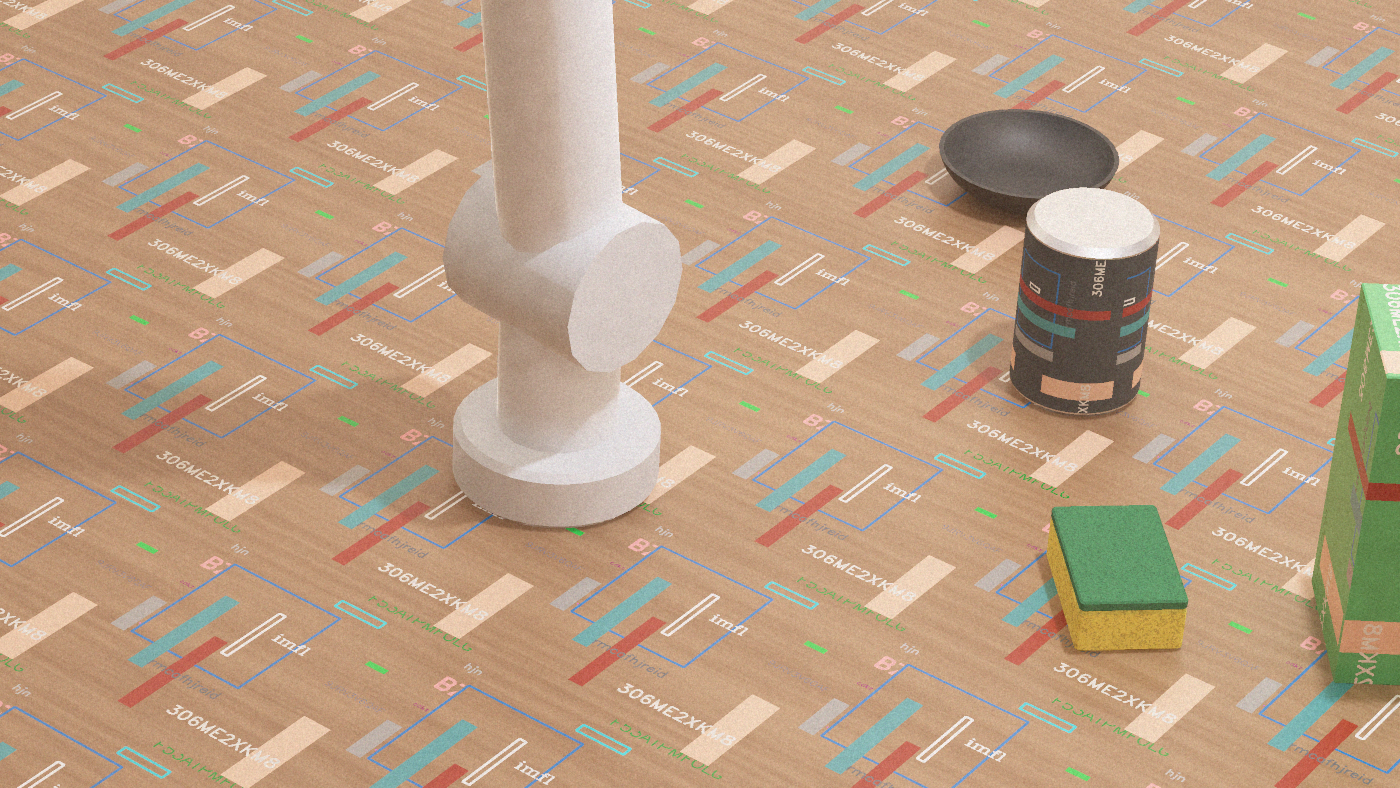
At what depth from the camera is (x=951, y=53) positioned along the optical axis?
8.193ft

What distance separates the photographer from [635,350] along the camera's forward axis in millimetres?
1997

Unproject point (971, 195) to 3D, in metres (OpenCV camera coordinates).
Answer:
(0.165, -0.120, 2.319)

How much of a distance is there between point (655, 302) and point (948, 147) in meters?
0.41

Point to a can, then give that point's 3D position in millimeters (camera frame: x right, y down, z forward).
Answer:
(1084, 301), at (211, -51, 2095)

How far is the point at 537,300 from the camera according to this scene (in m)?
1.96

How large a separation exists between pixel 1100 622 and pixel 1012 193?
1.378 feet

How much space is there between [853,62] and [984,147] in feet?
0.48

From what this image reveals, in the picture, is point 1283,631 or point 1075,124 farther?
point 1075,124

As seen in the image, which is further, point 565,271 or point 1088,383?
point 1088,383

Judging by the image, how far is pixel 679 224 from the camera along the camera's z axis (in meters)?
2.30

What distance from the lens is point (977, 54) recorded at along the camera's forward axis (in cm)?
249.8

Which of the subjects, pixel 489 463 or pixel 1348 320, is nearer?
pixel 489 463

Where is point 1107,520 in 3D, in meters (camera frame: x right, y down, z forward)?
(0.213, 0.066, 2.000)

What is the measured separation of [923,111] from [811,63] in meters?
0.09

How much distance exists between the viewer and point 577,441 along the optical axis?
202.1 centimetres

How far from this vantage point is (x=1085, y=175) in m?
2.35

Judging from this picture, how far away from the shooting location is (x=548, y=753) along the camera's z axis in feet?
6.12
